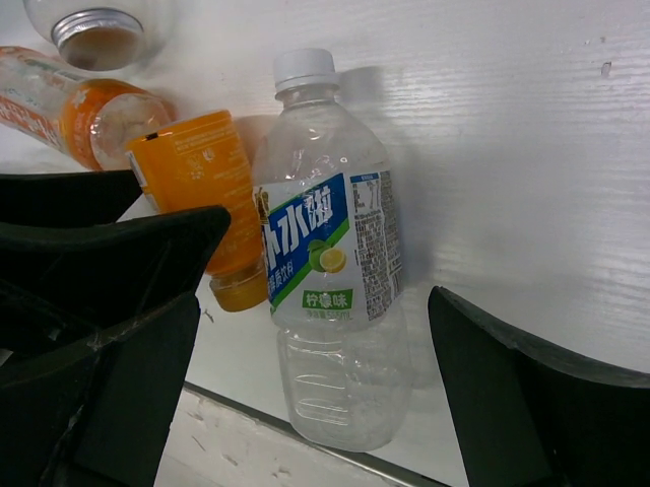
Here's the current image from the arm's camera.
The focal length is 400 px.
If someone pokes the left side of the orange bottle at x=190, y=164 from the camera's perspective, does it slide farther or closer with respect to the white-capped bottle at x=321, y=175? Closer
Tap the white-capped bottle at x=321, y=175 on its right side, camera view. Does the white-capped bottle at x=321, y=175 end up closer or farther, relative to the orange bottle at x=190, y=164? Closer
